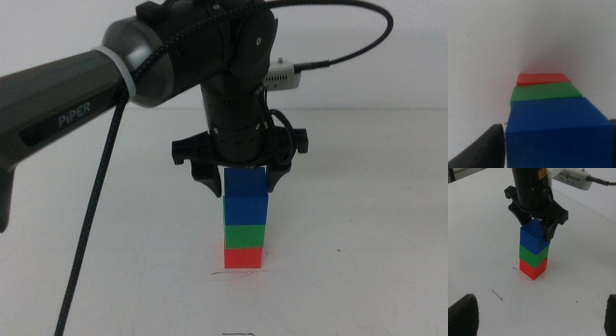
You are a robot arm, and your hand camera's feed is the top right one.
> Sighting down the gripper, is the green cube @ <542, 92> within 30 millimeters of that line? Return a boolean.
true
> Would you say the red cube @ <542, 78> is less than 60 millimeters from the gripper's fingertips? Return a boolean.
false
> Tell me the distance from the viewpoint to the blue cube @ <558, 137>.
about 112 millimeters
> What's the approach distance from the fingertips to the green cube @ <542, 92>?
about 67 millimeters
